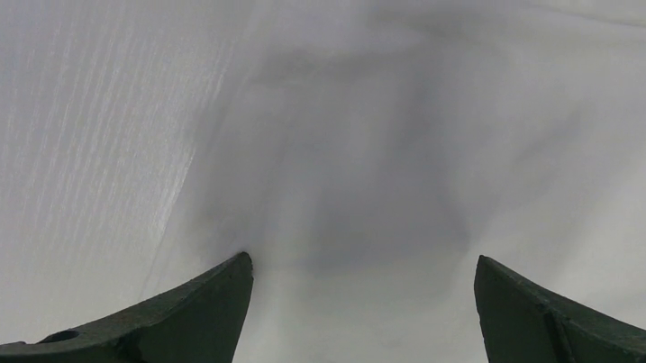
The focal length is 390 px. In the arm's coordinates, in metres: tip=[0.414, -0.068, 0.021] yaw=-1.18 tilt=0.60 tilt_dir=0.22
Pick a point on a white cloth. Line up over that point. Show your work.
White cloth: at (367, 139)
Where the gripper would land: (359, 257)
Offset right in the image ≈ 0.002 m
Offset up in the image ≈ 0.047 m
Image right, in the arm's axes = (cos(yaw), sin(yaw)) = (cos(-1.18), sin(-1.18)) = (0.381, -0.925)
Image up, in the arm's axes = (-sin(yaw), cos(yaw)) = (0.925, 0.381)
Move = offset right × image right + offset up × image up = 0.002 × (0.381, -0.925) + 0.047 × (0.925, 0.381) = (0.044, 0.016) m
Target = tip + move = (0.414, -0.068) + (0.044, 0.016) = (0.458, -0.052) m
Distance to move = √(0.044² + 0.016²) = 0.047 m
Lined up before moving (within 0.02 m)? 0.047 ≥ 0.02, so no
